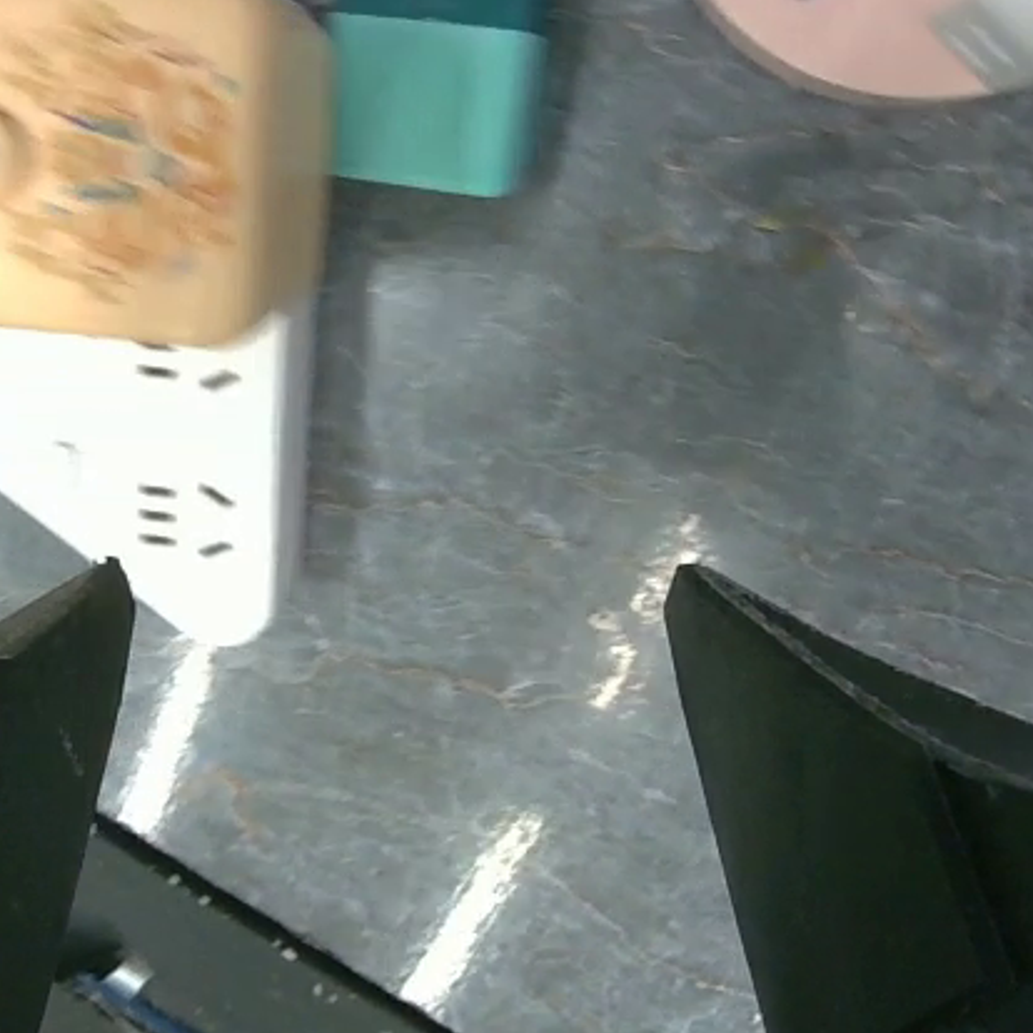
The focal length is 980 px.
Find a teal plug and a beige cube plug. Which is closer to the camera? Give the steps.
Teal plug: pixel (435, 31), depth: about 18.9 cm
Beige cube plug: pixel (121, 123), depth: about 14.6 cm
Comparison: 14.6 < 18.9
Answer: beige cube plug
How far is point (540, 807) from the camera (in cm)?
26.7
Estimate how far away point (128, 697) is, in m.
0.30
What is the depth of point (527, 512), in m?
0.24
